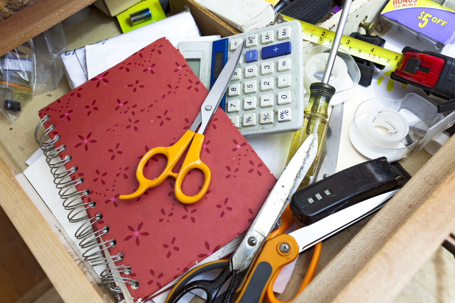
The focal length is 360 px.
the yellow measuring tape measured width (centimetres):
1.6
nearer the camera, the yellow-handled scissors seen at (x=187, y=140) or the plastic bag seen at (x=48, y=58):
yellow-handled scissors
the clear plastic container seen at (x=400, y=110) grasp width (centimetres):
5.9
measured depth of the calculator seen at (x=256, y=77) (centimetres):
35.1
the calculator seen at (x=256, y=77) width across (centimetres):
11.1
